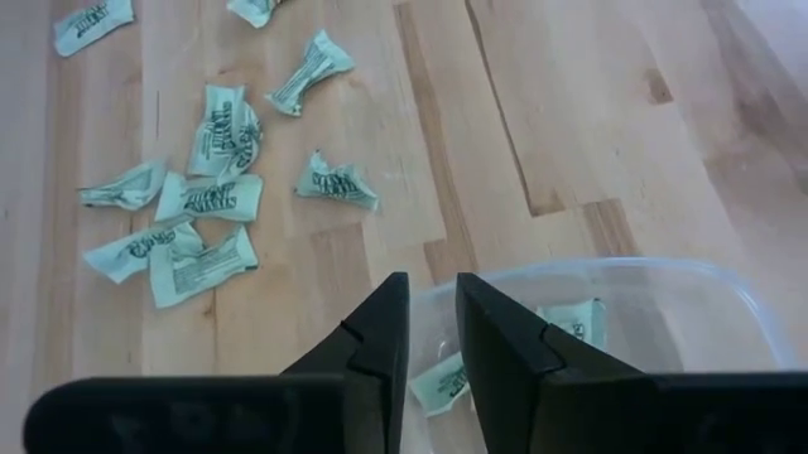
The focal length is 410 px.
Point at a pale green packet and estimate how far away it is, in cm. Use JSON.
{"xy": [133, 188], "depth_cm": 24.6}
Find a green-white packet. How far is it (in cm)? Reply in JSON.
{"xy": [326, 61], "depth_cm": 24.5}
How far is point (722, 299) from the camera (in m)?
0.183
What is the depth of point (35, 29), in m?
0.307
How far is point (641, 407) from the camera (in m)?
0.040
